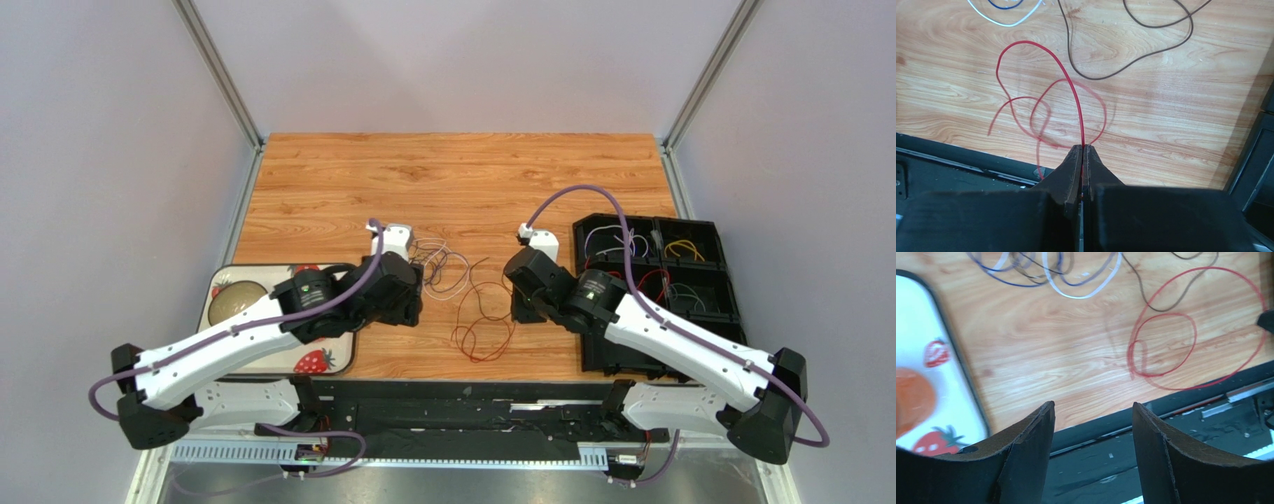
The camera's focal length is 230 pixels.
the tray at pixel x=904, y=315 lateral position vs fingertips	Left by 0.24 meters
the tray at pixel x=904, y=315 distance to camera	0.29 meters
